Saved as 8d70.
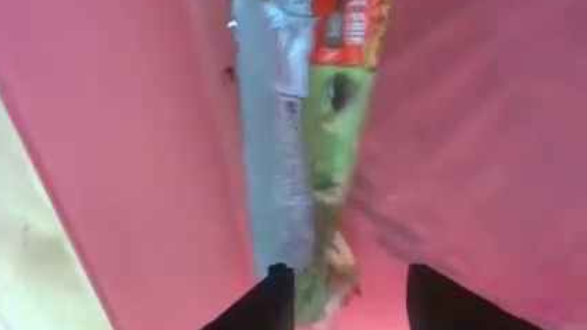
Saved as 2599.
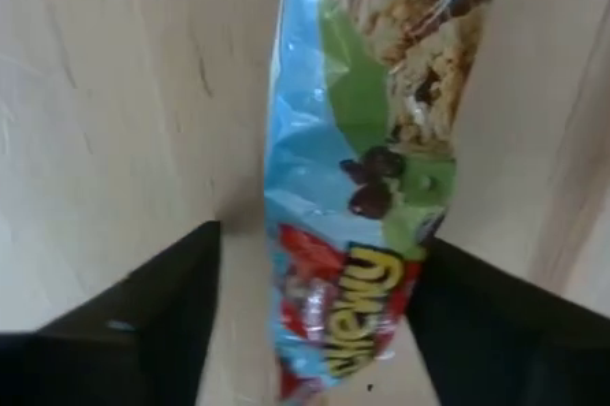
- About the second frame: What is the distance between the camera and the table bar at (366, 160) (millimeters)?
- Approximately 76 millimeters.
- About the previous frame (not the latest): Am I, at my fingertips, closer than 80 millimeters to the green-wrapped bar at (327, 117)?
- Yes.
